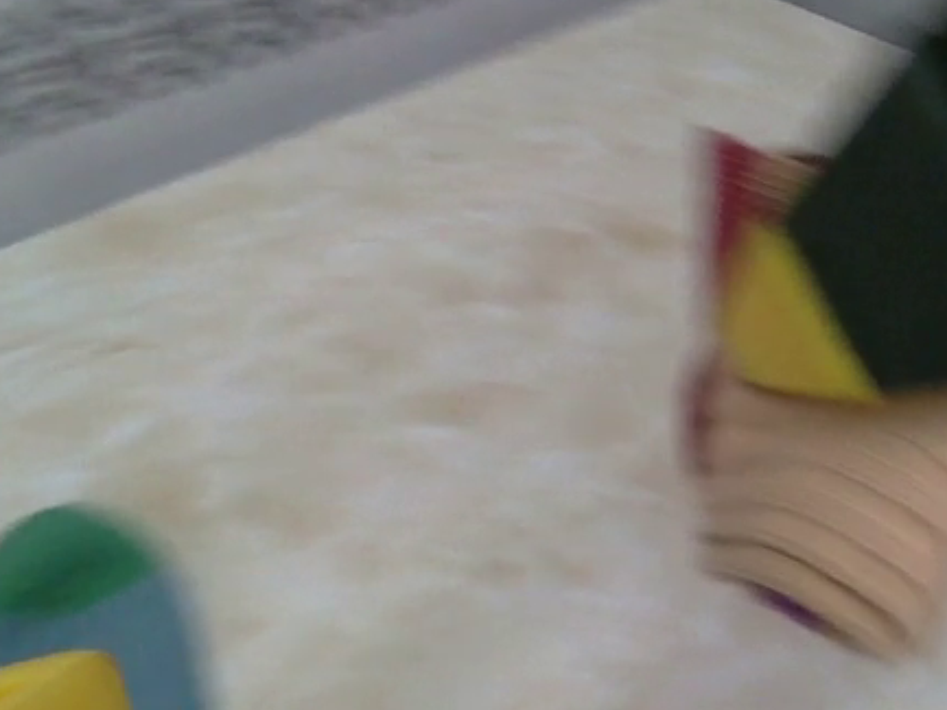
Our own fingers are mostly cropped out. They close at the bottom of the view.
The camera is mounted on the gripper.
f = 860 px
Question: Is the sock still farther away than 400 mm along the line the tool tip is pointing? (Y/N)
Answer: N

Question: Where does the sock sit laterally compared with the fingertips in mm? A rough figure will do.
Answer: left by 169

